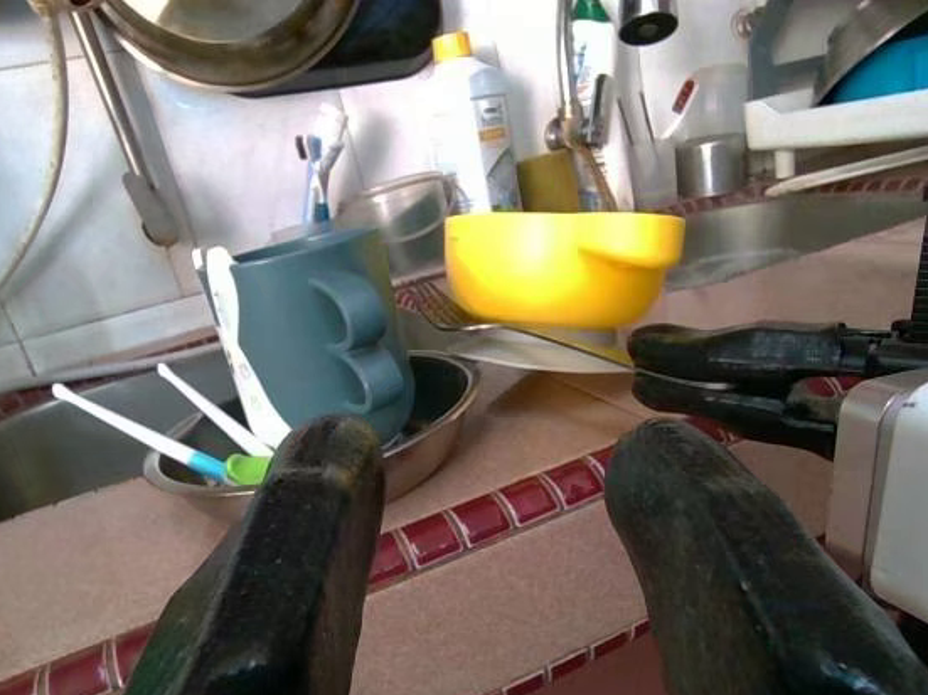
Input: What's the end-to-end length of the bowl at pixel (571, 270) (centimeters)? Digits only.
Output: 10.2
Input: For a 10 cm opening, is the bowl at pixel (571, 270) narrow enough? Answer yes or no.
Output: yes
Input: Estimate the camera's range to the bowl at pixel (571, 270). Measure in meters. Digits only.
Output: 0.280
